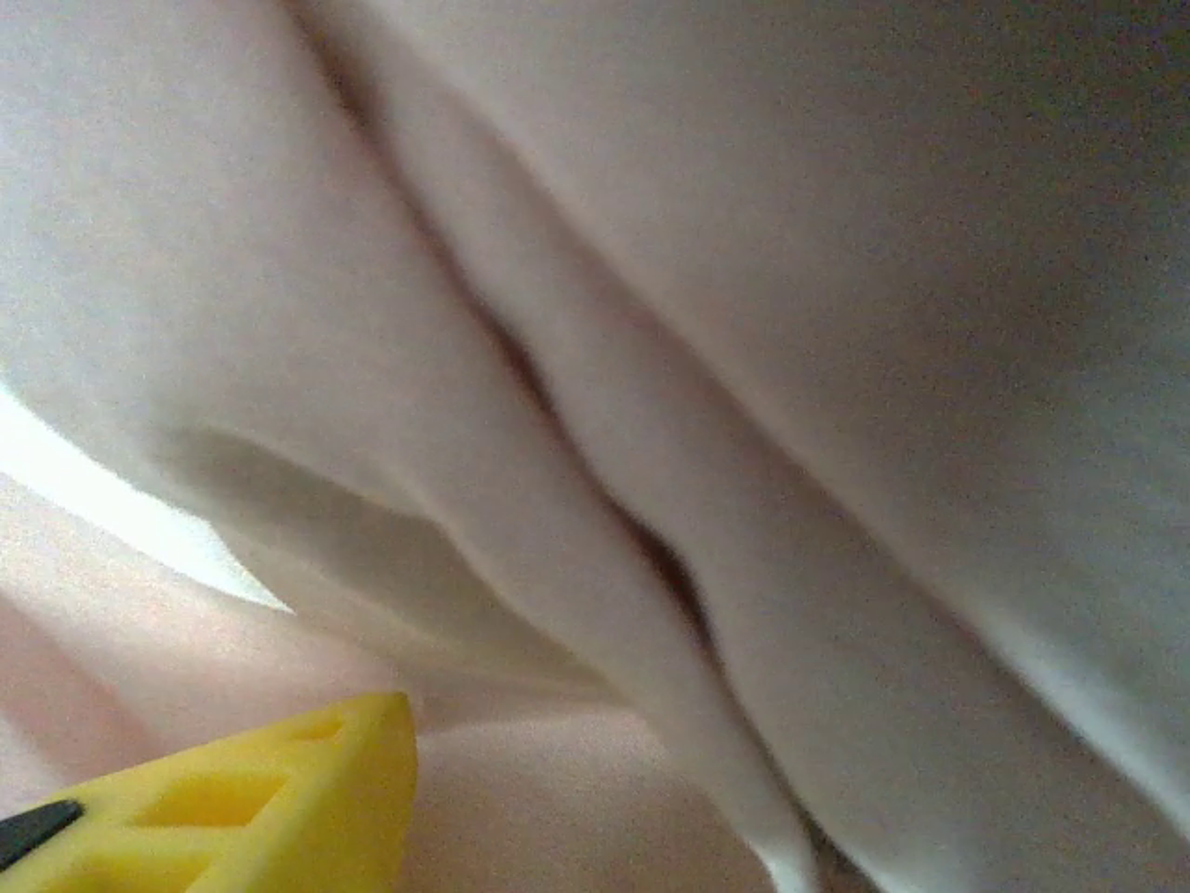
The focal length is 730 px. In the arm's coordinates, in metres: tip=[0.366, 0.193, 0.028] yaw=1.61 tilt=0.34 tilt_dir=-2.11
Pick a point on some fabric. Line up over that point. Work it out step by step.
Fabric: at (703, 367)
Where the gripper would land: (605, 722)
Gap right in the image ≈ 0.013 m
Gap up in the image ≈ 0.047 m
Image right, in the arm's axes = (cos(yaw), sin(yaw)) = (cos(1.61), sin(1.61)) = (-0.039, 0.999)
Image up, in the arm's axes = (-sin(yaw), cos(yaw)) = (-0.999, -0.039)
Move = gap right * image right + gap up * image up = 0.013 * (-0.039, 0.999) + 0.047 * (-0.999, -0.039) = (-0.047, 0.011) m
New position = tip + move = (0.366, 0.193) + (-0.047, 0.011) = (0.319, 0.204) m
Distance to move = sqrt((-0.047)^2 + 0.011^2) = 0.048 m
Lined up already (within 0.02 m)? 0.048 >= 0.02, so no
